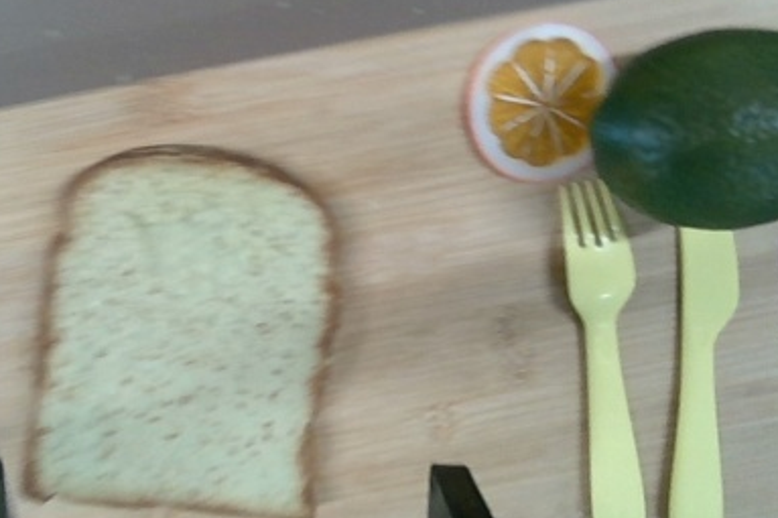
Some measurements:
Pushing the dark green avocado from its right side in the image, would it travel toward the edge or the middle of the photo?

the middle

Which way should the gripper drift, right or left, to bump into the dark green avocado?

right

